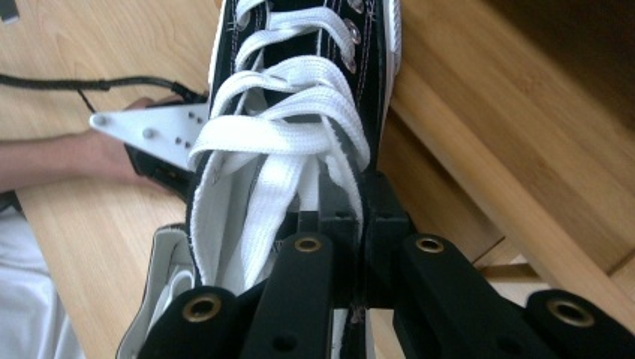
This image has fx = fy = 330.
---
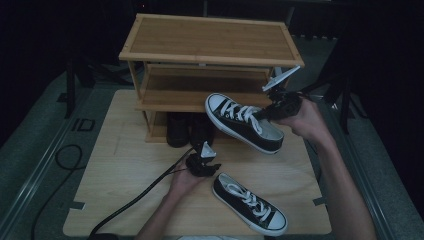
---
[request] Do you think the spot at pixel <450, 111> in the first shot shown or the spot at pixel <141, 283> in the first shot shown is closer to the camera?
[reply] spot at pixel <450, 111> in the first shot shown
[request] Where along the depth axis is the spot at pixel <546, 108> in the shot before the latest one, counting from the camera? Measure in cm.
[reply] 17.6
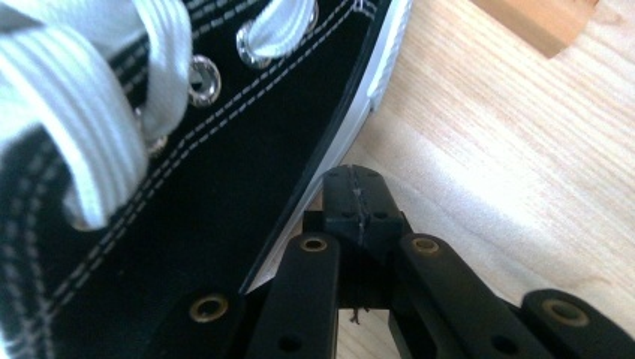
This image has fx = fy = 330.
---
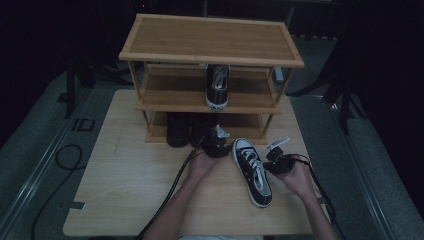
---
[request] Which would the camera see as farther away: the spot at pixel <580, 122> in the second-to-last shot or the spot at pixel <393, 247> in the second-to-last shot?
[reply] spot at pixel <580, 122> in the second-to-last shot
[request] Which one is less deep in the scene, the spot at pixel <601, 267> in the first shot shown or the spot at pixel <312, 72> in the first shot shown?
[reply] spot at pixel <312, 72> in the first shot shown
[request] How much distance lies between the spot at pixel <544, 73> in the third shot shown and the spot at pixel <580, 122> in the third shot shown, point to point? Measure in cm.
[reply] 2.5
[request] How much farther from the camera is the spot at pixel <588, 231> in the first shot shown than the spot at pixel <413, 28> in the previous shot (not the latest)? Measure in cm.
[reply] 2.2
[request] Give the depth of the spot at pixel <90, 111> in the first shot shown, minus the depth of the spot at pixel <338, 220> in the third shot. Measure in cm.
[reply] 31.5
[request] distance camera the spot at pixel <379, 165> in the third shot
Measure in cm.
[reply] 12.5
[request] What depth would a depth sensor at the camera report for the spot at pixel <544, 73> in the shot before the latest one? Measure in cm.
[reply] 13.3
